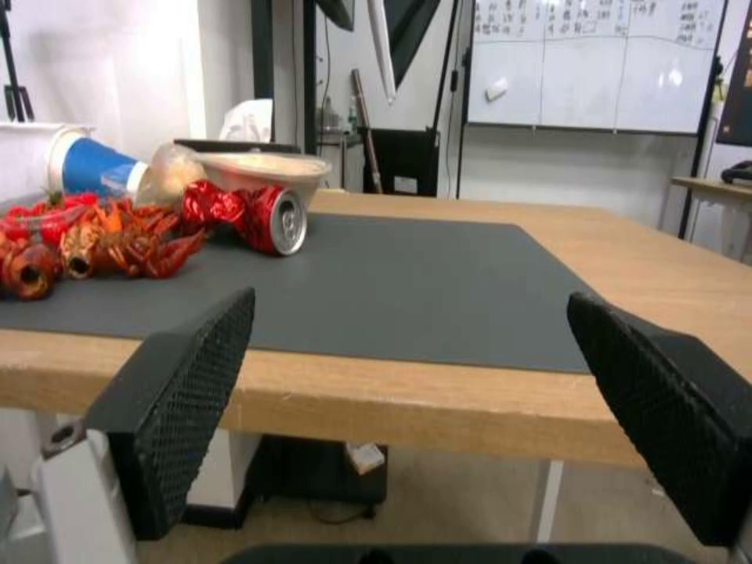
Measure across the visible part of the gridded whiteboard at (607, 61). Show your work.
Real span: about 141.9 cm
Edge pixels: (473, 55), (710, 67)
Apparent span = sqrt((710 - 473)^2 + (67 - 55)^2) = 237 px
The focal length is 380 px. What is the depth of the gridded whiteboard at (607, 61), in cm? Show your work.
Distance from the camera = focal length * real span / apparent span = 380 * 141.9 / 237 = 227.5 cm
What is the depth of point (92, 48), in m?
0.795
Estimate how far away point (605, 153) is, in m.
2.738
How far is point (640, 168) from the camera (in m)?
2.743
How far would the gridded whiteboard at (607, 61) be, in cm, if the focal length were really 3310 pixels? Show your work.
Distance from the camera = focal length * real span / apparent span = 3310 * 141.9 / 237 = 1981.8 cm
